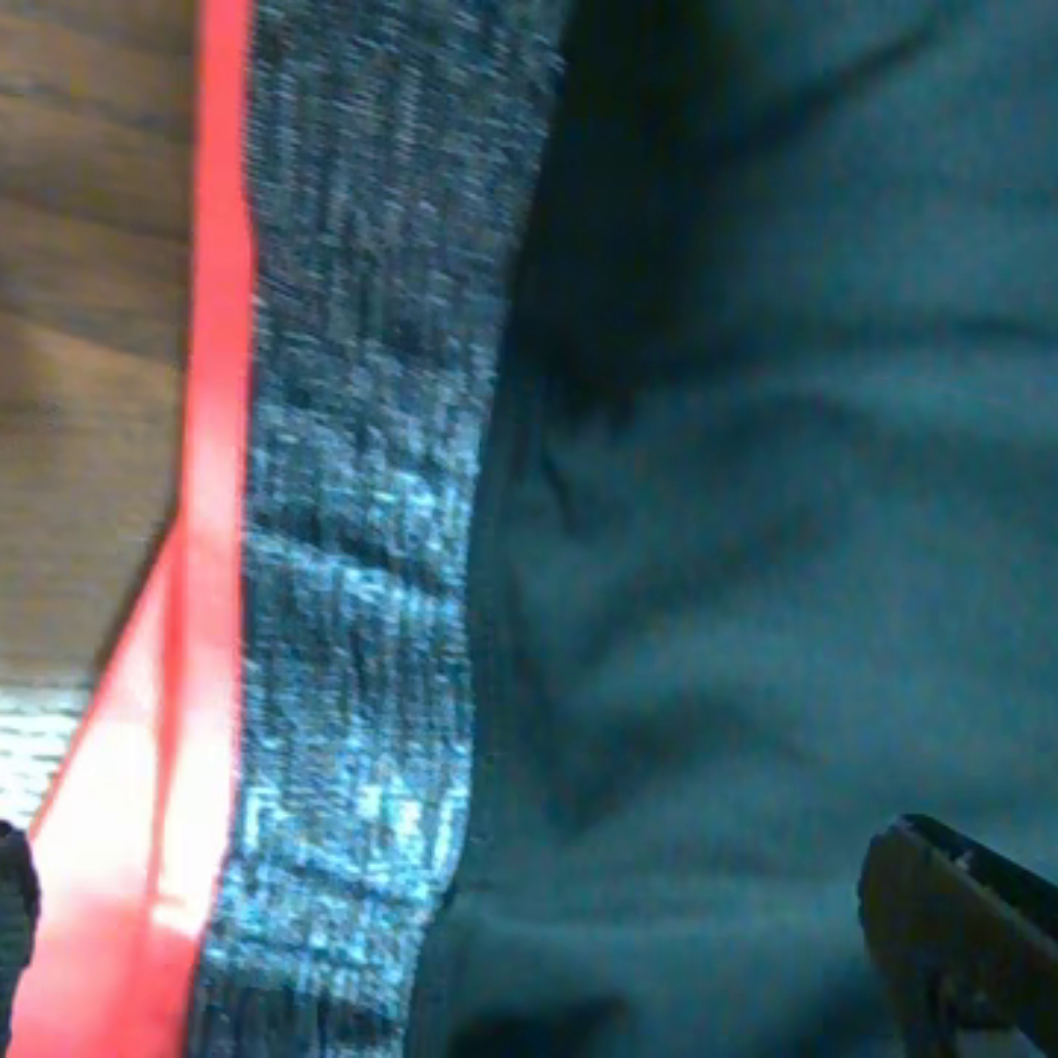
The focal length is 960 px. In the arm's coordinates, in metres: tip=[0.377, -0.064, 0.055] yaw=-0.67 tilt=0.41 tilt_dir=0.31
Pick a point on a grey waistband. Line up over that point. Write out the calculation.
Grey waistband: at (362, 592)
Spot straight below the gripper: (376, 730)
Error right in the image: about -0.001 m
Error up in the image: about 0.019 m
Image right, in the arm's axes = (cos(yaw), sin(yaw)) = (cos(-0.67), sin(-0.67)) = (0.784, -0.621)
Image up, in the arm's axes = (-sin(yaw), cos(yaw)) = (0.621, 0.784)
Move = error right * image right + error up * image up = -0.001 * (0.784, -0.621) + 0.019 * (0.621, 0.784) = (0.011, 0.016) m
Goal = tip + move = (0.377, -0.064) + (0.011, 0.016) = (0.388, -0.048) m
Distance to move = sqrt(0.011^2 + 0.016^2) = 0.019 m
Lined up before the move (within 0.02 m)? 0.019 < 0.02, so yes
